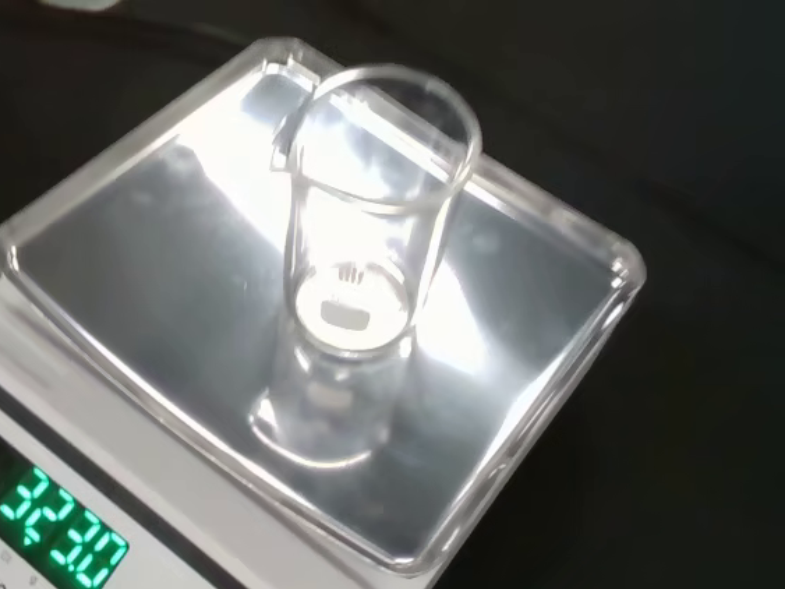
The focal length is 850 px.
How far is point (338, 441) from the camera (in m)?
0.27
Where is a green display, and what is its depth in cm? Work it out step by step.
Position in the image: (64, 540)
Edges: (2, 538), (50, 480)
Apparent size = sqrt((50 - 2)^2 + (538 - 480)^2) = 75 px
Real size: about 2.5 cm
Distance = focal length * real size / apparent size = 850 * 2.5 / 75 = 28.3 cm
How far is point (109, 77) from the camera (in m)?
0.44
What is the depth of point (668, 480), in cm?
35.8
